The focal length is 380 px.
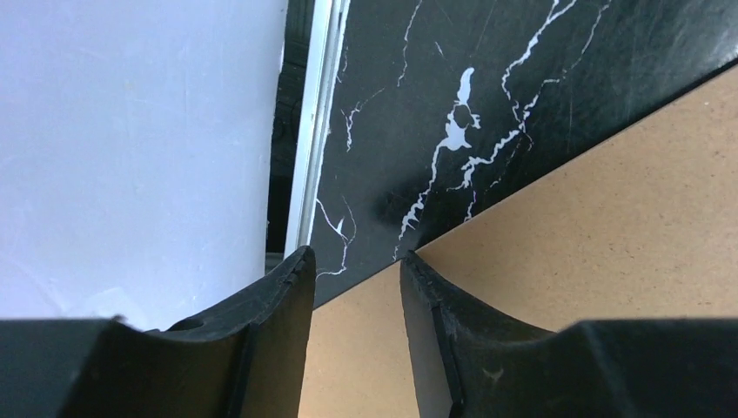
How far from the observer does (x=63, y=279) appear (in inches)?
6.54

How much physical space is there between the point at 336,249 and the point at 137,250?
0.347 ft

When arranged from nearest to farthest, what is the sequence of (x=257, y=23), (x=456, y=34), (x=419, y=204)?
(x=456, y=34)
(x=419, y=204)
(x=257, y=23)

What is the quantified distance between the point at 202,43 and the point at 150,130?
0.046m

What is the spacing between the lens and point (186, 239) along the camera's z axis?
0.724ft

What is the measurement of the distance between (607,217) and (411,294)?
0.202 feet

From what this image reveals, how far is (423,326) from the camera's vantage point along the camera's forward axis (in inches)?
3.70

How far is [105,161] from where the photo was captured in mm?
159

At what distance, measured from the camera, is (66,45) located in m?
0.129

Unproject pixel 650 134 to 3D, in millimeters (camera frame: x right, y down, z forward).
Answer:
(74, -20, 96)

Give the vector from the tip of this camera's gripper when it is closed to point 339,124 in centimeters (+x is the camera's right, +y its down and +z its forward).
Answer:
(-0.7, -5.3, 0.0)

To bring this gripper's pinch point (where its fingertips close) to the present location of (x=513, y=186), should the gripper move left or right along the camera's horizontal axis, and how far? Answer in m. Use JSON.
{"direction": "right", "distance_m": 0.051}

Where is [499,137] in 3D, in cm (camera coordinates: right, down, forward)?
(4.3, -2.4, 11.7)

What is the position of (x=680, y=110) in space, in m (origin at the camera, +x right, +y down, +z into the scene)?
(0.078, -0.025, 0.091)

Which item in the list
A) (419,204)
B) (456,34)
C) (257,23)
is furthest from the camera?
(257,23)

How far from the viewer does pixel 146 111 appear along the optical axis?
0.165 meters

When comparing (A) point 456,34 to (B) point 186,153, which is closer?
(A) point 456,34

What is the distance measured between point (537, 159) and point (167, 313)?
8.83 inches

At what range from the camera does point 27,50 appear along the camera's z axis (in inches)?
4.74

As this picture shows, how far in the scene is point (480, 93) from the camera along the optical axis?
0.379 feet

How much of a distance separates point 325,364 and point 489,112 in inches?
6.38

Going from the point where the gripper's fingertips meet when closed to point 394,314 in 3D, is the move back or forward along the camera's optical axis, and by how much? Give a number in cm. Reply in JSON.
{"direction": "forward", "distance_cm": 2.2}

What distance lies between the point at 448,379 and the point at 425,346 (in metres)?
0.024

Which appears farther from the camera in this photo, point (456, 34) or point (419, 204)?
point (419, 204)

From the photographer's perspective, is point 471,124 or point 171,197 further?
point 171,197

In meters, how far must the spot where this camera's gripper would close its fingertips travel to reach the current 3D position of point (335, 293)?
0.047

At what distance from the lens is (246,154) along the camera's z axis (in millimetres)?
233
